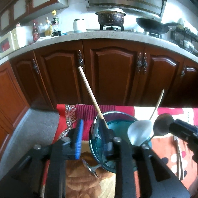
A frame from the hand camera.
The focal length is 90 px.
Give the 3D distance separating the point at (102, 174) and the white spoon near (140, 132). No need to be exact. Answer in a sentence. It's about 6 inches.
Give the 3D distance separating the brown cabinets near (111, 73) and the dark metal spoon near (162, 124). No need to be exact. Answer in a sentence. It's about 22 inches.
Give the 3D distance separating the point at (76, 48) and the point at (94, 139). No need to be exact. Answer in a sentence. It's about 23 inches.
Give the 3D distance separating the point at (48, 45) and the point at (77, 34). No need to be exact. Answer in a sentence. It's about 10 inches.
Give the 3D distance separating the point at (106, 77) and the point at (75, 120). No need to be exact. Answer in a sentence. It's about 17 inches.
